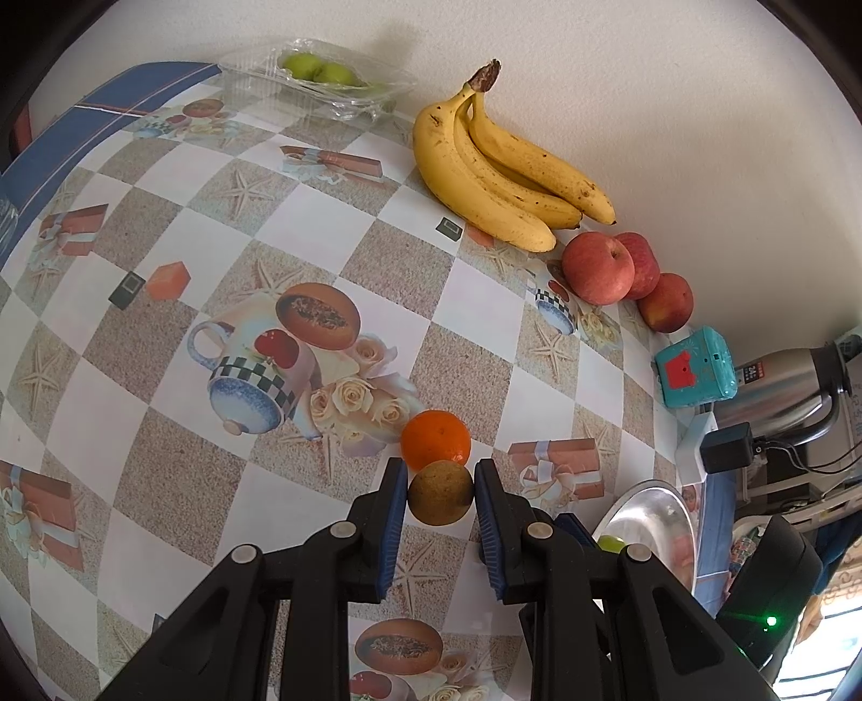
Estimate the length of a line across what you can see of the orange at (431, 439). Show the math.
Real span: about 3.6 cm
Edges: (400, 443), (469, 435)
Span in pixels = sqrt((469 - 400)^2 + (443 - 435)^2) = 69 px
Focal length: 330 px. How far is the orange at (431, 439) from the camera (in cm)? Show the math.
Depth = focal length * real span / span in pixels = 330 * 3.6 / 69 = 17.2 cm
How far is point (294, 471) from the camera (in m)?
0.153
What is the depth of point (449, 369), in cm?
20.6
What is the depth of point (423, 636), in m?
0.148
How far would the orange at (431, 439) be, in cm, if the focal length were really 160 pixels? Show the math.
Depth = focal length * real span / span in pixels = 160 * 3.6 / 69 = 8.3 cm
